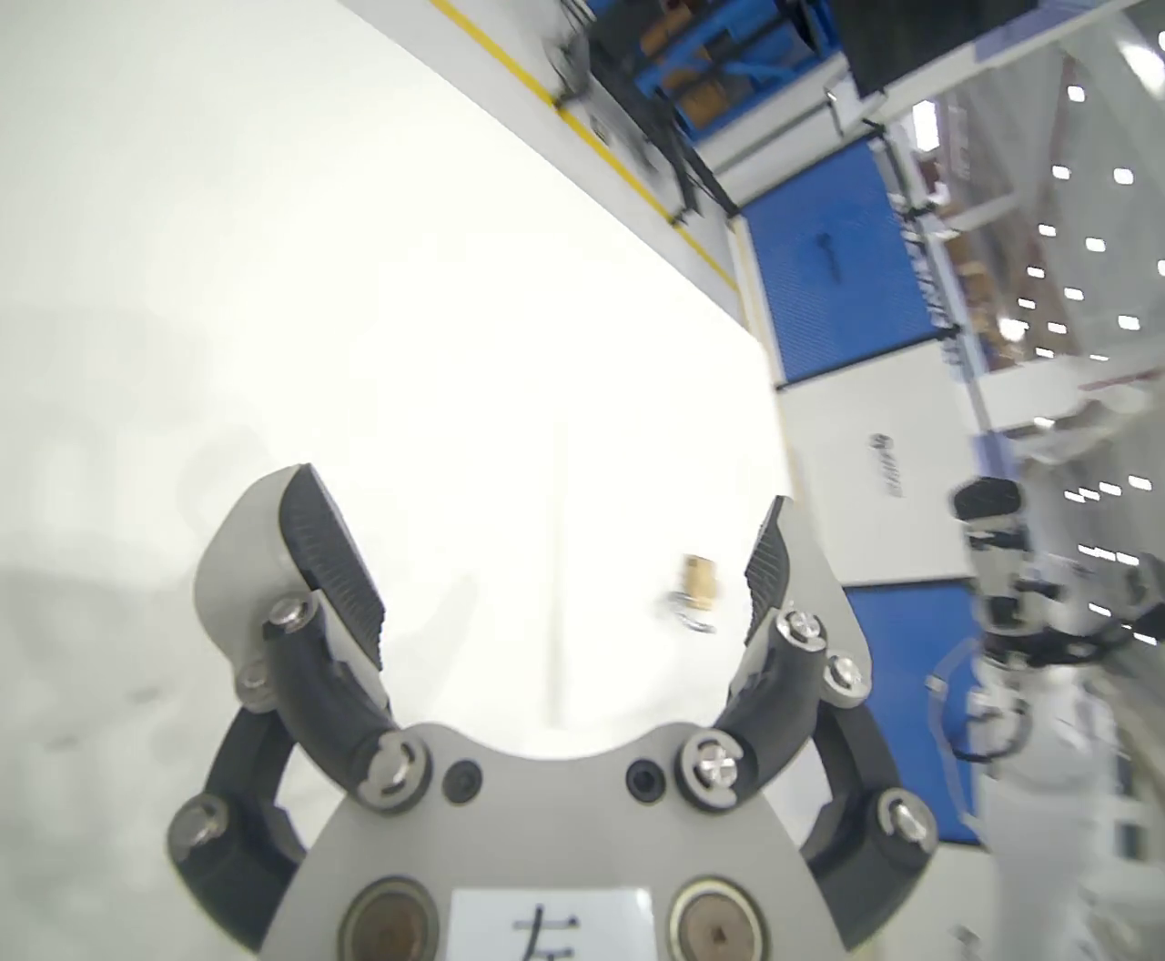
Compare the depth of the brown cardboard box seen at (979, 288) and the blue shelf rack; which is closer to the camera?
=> blue shelf rack
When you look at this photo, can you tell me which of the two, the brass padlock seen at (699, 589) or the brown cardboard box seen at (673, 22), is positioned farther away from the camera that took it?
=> brown cardboard box
